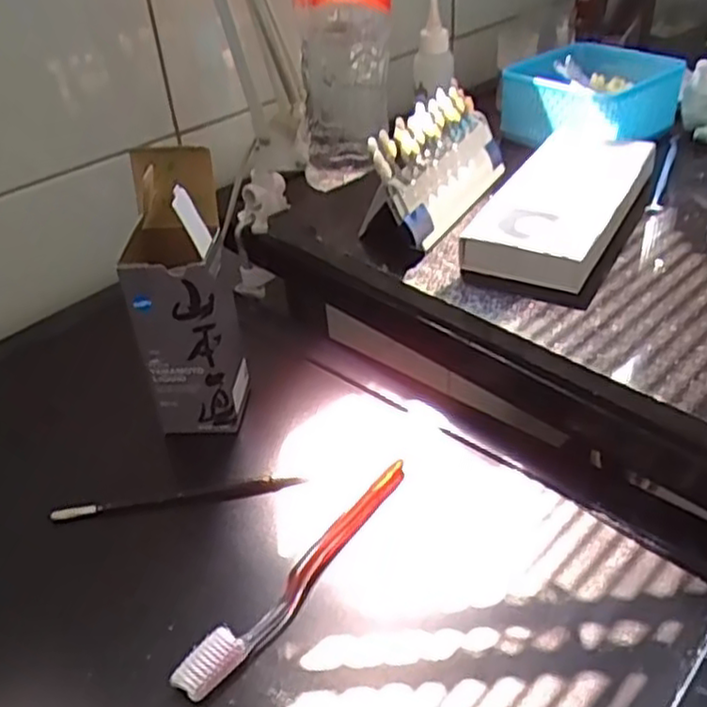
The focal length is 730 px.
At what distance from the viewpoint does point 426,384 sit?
0.539 m

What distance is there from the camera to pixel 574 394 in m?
0.450

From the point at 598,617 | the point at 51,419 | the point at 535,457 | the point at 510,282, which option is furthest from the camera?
the point at 51,419

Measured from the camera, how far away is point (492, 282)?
521 mm

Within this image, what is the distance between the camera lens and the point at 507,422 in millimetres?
501

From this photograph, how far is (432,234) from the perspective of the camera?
0.567m

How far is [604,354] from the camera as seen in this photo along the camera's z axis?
1.437 ft

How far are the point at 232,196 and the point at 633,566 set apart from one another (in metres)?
0.432

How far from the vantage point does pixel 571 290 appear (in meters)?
0.498

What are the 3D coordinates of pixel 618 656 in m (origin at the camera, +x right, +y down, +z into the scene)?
(0.133, 0.153, 0.367)

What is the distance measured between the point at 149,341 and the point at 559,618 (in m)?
0.295

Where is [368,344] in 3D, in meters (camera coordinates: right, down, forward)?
(0.011, -0.007, 0.575)

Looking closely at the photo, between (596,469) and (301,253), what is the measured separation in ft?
0.958

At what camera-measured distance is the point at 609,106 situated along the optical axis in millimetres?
626

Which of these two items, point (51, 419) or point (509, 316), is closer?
point (509, 316)

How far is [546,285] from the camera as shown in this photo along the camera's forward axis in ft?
1.663

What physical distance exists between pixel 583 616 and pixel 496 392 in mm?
161

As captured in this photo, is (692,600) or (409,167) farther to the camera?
(409,167)

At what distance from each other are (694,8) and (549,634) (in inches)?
39.37

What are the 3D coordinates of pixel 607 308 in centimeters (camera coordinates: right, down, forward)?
(16.6, -2.9, 47.7)

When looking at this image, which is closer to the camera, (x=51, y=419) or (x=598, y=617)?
(x=598, y=617)

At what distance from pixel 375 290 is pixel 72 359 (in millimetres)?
278

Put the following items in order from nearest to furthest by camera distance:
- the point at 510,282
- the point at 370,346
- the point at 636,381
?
the point at 636,381
the point at 510,282
the point at 370,346
